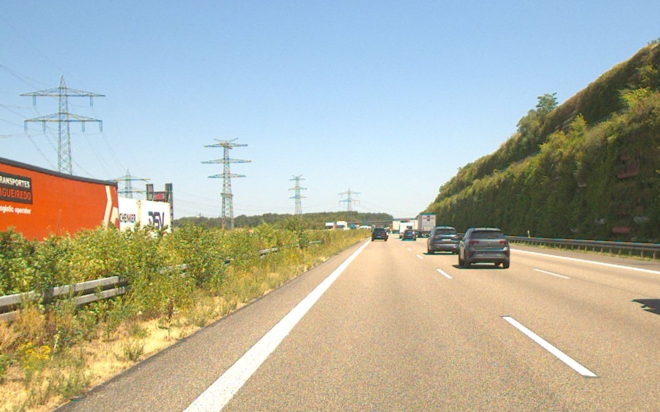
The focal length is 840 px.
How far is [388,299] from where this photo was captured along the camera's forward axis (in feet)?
59.2

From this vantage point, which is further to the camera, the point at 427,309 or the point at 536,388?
the point at 427,309

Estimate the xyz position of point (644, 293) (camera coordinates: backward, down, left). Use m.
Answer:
(-18.92, 1.94, -7.29)

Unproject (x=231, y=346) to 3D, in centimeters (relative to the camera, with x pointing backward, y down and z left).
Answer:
(-1093, 173, 126)

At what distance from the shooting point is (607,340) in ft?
36.7

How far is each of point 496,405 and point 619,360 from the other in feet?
10.1

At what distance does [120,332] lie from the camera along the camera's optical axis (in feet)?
39.4

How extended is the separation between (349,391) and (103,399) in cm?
221

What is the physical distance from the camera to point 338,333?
12.3 m

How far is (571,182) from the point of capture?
72033 mm

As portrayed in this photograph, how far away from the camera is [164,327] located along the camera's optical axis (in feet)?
42.0

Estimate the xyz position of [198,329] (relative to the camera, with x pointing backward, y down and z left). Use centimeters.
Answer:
(-1274, 177, 196)

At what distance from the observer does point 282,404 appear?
7.35m

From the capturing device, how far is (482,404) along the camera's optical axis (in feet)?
23.8

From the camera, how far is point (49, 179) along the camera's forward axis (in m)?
31.9

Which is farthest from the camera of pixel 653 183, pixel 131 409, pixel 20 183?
pixel 653 183

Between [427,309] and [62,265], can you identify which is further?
[427,309]

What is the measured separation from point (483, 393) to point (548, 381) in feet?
3.28

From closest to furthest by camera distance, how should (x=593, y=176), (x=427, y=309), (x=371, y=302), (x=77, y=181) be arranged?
(x=427, y=309)
(x=371, y=302)
(x=77, y=181)
(x=593, y=176)

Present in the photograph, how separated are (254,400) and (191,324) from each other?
5754 millimetres

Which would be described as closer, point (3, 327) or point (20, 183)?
point (3, 327)

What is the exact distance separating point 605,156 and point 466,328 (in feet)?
176

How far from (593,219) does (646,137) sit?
1200cm
